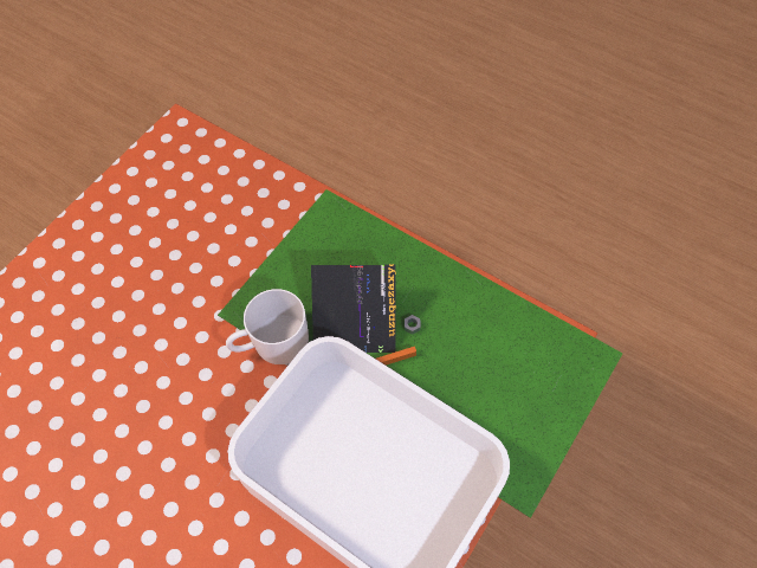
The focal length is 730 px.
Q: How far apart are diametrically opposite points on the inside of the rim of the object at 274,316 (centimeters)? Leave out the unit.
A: 9.0
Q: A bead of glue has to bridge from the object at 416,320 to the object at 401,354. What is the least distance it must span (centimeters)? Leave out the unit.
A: 2.9
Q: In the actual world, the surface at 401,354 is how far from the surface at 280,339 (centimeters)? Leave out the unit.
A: 19.9
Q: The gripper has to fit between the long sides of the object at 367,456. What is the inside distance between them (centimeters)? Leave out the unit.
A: 23.4
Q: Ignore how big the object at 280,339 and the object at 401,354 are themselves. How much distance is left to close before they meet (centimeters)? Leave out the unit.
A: 10.1
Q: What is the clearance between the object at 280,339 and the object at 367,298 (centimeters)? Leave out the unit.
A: 0.8
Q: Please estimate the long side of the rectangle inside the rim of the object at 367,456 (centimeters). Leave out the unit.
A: 33.4
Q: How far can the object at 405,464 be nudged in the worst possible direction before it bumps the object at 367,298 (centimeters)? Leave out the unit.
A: 1.1
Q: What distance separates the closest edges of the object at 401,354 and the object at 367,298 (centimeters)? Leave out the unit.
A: 0.6
